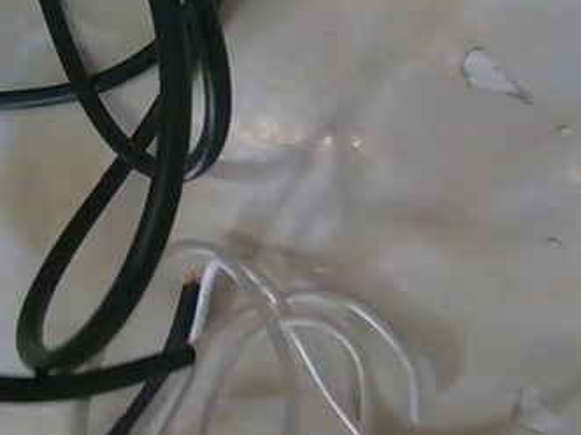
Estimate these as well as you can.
For the log: distance between pixel (227, 367) and pixel (348, 171)? Measure in m. Just the number.
0.040
Estimate depth: pixel (41, 146). Measure in m. Just the number.
0.125
Find the distance between pixel (41, 146) and pixel (92, 299). Measure in m. Just the number.
0.028
Depth reading at pixel (227, 367)? Measure in m. Just the number.
0.120
